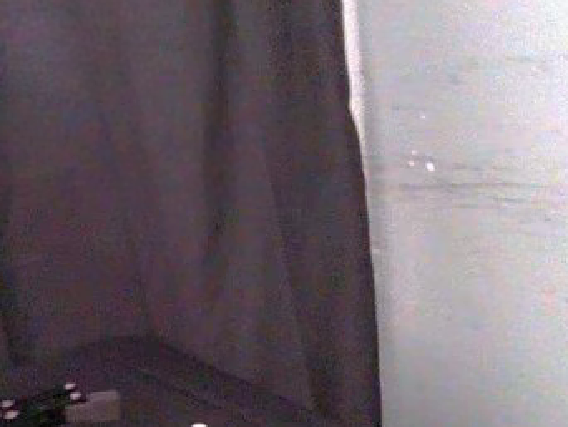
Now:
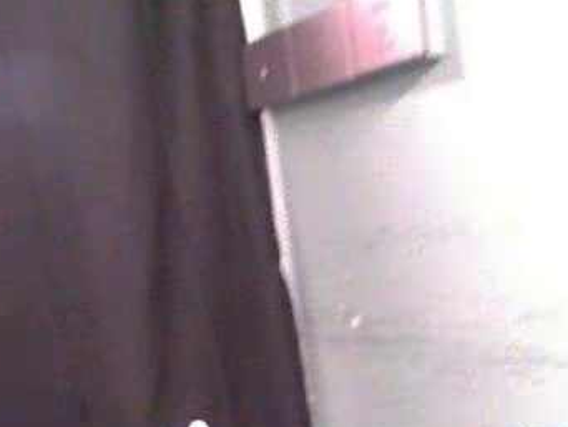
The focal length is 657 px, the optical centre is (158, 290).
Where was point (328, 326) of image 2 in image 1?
[399, 172]
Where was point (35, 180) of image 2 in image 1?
[82, 6]
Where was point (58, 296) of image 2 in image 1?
[109, 138]
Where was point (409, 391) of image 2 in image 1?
[485, 241]
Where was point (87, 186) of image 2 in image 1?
[139, 14]
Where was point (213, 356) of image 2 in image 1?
[271, 205]
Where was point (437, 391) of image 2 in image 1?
[517, 240]
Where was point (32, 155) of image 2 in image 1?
out of view
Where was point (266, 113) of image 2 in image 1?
out of view
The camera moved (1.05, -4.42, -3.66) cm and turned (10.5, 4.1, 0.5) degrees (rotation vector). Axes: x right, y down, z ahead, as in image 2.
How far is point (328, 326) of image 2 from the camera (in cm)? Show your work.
In image 1: (399, 172)
Lens distortion: small
Corrected for the turn = (399, 172) rotated by (-10.5, -4.1, -0.5) degrees = (343, 293)
Disparity in y = 293 − 326 = -33 px
Pixels from centre = 293 − 290 = 3 px
Depth = (focal length × move down − pixels from centre × move ahead) / disparity = (657 × (-4.42) − 3 × (-3.66)) / (-33) = (-2903.94 − (-10.98)) / (-33) = -2892.96 / (-33) = 87.7 cm
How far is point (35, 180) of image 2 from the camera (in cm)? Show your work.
In image 1: (82, 6)
Lens distortion: small
Corrected for the turn = (82, 6) rotated by (-10.5, -4.1, -0.5) degrees = (38, 138)
Disparity in y = 138 − 180 = -42 px
Pixels from centre = 138 − 290 = -152 px
Depth = (focal length × move down − pixels from centre × move ahead) / disparity = (657 × (-4.42) − (-152) × (-3.66)) / (-42) = (-2903.94 − 556.32) / (-42) = -3460.26 / (-42) = 82.4 cm
